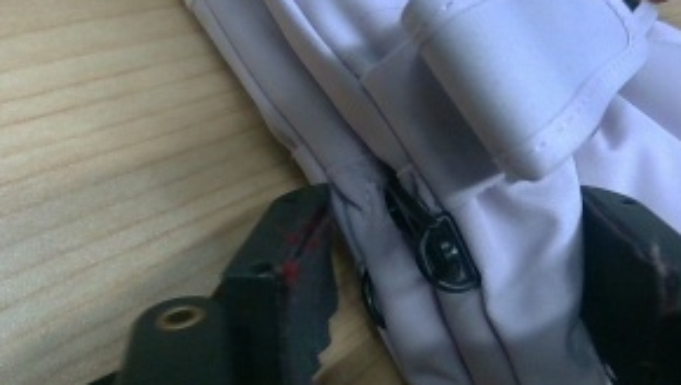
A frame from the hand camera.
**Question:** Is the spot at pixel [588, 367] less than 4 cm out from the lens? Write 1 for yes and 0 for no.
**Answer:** 0

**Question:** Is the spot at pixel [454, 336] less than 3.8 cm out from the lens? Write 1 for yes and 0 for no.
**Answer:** 0

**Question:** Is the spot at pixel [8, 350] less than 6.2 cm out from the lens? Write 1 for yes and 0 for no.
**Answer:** 0

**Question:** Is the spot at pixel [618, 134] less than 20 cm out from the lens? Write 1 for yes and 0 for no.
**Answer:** 1

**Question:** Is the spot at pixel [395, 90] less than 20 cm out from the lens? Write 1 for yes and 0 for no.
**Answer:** 1

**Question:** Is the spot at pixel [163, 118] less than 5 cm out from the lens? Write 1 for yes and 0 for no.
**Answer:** 0

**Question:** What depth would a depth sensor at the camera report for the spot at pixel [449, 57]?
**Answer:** 7.3 cm

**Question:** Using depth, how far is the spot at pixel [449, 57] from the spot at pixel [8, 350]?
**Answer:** 8.2 cm

